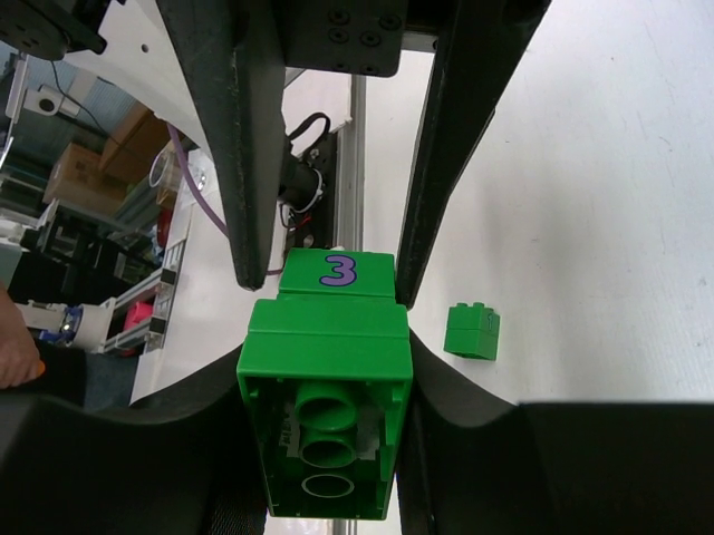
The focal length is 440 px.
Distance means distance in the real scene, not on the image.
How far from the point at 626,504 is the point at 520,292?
1.173 feet

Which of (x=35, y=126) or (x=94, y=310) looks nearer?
(x=94, y=310)

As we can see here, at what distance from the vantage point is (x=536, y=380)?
0.334 m

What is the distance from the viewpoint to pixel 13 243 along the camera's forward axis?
229.1cm

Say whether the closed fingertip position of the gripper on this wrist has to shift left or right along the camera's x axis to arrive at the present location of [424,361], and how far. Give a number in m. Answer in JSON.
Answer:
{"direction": "right", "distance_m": 0.022}

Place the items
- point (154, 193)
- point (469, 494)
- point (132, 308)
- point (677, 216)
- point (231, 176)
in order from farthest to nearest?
point (154, 193) > point (132, 308) > point (677, 216) > point (231, 176) > point (469, 494)

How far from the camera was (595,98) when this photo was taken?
0.375 metres

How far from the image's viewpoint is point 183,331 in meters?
0.817

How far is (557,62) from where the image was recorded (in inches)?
16.35

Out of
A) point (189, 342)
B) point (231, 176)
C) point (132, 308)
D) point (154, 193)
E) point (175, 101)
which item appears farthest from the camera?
point (154, 193)

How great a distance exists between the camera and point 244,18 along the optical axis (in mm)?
93

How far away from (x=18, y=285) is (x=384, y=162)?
201.6 cm

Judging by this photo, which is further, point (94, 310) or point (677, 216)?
point (94, 310)

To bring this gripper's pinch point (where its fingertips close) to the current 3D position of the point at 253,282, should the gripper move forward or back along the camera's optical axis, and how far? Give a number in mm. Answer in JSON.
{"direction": "back", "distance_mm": 21}

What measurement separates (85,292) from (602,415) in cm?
233.2

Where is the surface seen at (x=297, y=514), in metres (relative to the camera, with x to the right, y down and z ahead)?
(-0.016, 0.063, 0.114)

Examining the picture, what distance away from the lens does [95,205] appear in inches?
162.98

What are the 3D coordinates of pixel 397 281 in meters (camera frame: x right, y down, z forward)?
(0.011, 0.002, 0.123)

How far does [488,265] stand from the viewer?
398 mm

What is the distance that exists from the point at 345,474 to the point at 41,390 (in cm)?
99.5

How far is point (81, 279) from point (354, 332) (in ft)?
7.501

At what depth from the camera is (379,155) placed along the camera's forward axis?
564 millimetres

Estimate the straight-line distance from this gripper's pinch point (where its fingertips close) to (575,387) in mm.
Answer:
241

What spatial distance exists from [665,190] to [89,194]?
477.4cm

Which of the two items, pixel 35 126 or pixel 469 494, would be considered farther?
pixel 35 126

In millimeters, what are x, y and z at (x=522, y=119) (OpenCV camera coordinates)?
(161, -150, 423)

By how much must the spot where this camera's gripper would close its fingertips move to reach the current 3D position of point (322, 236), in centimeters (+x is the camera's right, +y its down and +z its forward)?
(-3.9, -6.6, 42.9)
